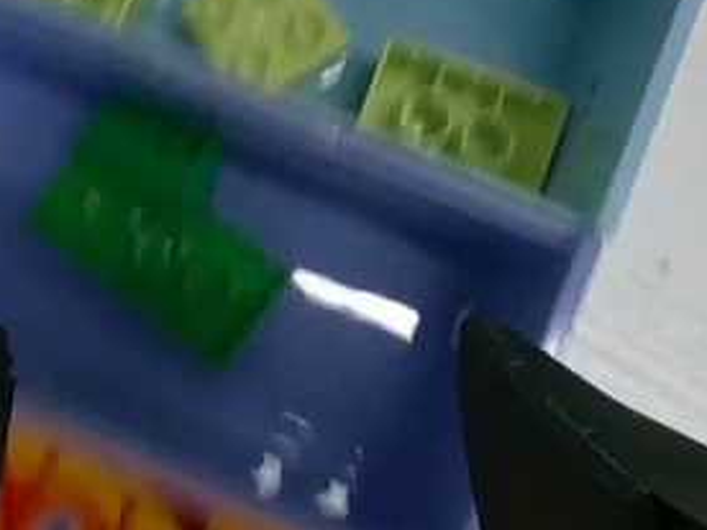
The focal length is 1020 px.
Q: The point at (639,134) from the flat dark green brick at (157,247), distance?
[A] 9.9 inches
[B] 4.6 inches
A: B
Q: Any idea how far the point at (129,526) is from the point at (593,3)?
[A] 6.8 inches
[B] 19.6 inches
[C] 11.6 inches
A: A
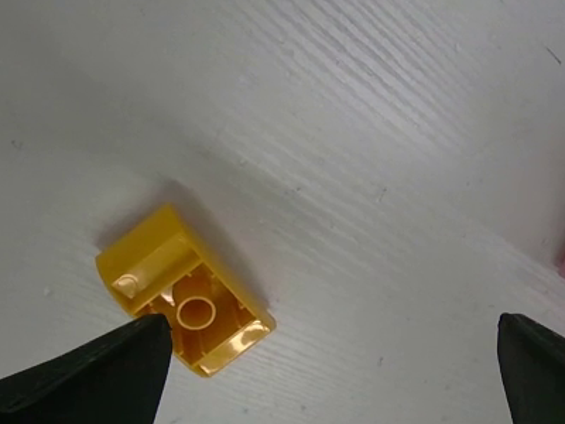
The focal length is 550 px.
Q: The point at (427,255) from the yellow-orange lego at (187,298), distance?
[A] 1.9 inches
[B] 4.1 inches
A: B
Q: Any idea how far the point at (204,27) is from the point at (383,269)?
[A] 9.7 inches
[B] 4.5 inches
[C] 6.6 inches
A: B
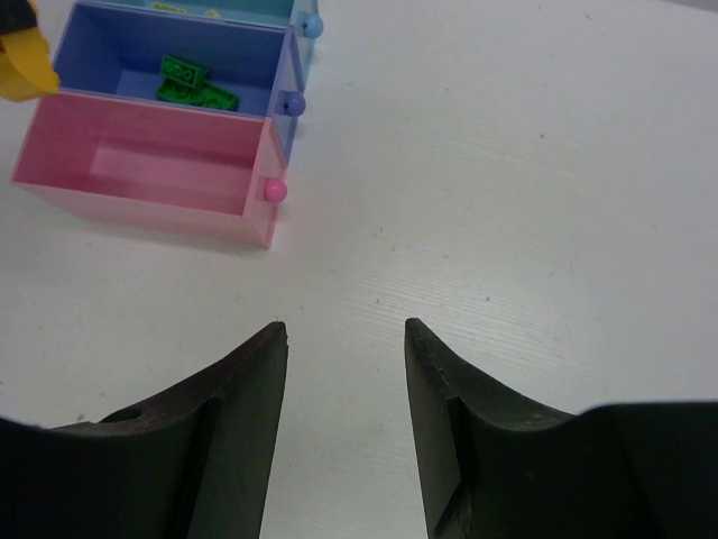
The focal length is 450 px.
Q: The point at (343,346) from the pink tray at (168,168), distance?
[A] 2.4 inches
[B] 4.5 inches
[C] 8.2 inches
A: C
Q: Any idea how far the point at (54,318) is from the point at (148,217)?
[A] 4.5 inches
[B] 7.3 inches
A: A
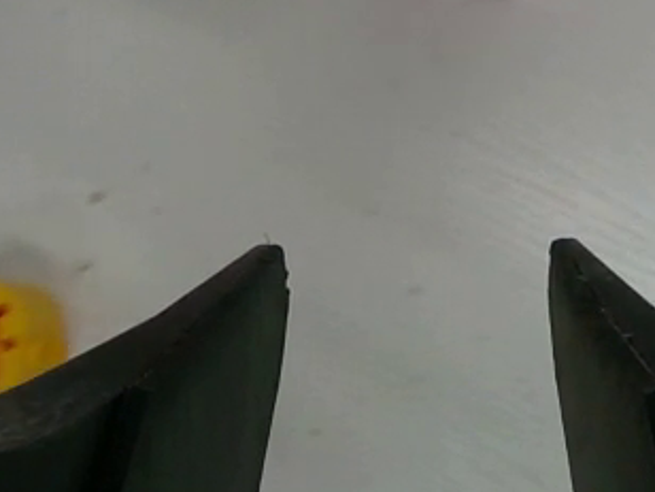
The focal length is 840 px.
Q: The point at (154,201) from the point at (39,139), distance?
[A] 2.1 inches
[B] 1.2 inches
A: A
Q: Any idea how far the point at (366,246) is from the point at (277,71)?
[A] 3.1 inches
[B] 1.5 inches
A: A
